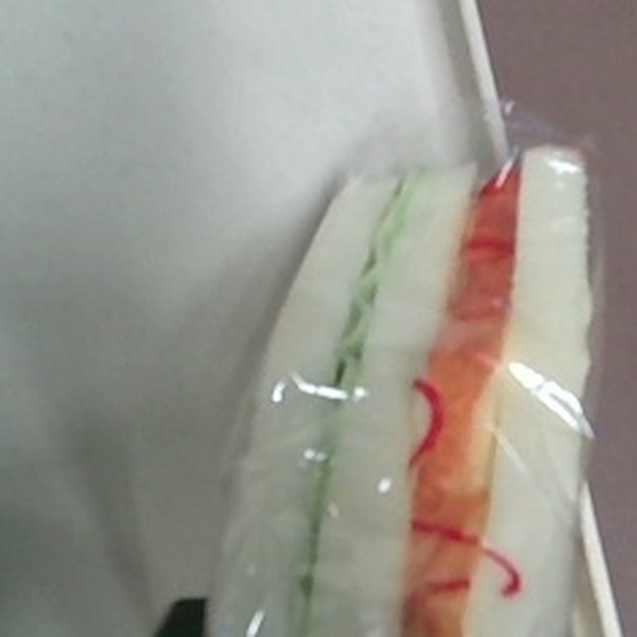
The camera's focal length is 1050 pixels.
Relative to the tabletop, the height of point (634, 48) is 0cm.
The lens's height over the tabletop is 21cm.
